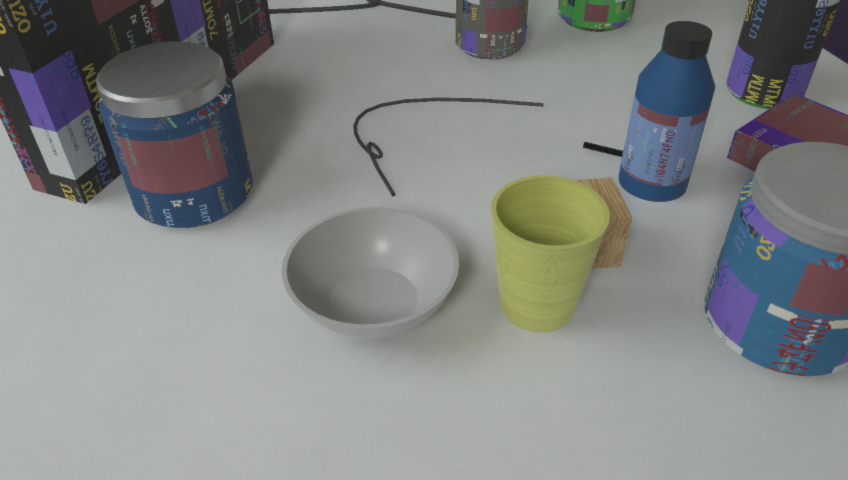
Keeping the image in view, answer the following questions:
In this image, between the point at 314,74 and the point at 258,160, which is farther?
the point at 314,74

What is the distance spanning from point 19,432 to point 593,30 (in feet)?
2.03

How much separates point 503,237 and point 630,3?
1.455ft

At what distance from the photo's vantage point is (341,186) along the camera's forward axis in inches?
22.10

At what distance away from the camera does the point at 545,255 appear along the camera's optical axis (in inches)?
15.50

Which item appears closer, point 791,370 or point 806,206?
point 806,206

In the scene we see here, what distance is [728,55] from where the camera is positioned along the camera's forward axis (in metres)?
0.71

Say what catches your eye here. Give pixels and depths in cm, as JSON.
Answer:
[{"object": "bolt", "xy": [603, 149], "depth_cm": 58.4}, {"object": "bowl", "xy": [370, 271], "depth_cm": 48.4}]

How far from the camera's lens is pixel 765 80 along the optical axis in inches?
24.38

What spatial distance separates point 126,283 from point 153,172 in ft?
0.25

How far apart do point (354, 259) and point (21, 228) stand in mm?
249

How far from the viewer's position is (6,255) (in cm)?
50.6

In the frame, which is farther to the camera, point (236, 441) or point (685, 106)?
point (685, 106)

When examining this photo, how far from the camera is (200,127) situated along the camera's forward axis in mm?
476

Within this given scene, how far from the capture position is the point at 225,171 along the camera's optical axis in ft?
1.67

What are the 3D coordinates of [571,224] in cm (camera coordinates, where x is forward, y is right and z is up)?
(44.6, 9.0, 0.9)

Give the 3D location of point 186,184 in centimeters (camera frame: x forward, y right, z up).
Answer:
(49.5, -16.1, 3.8)

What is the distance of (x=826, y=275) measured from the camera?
14.36 inches
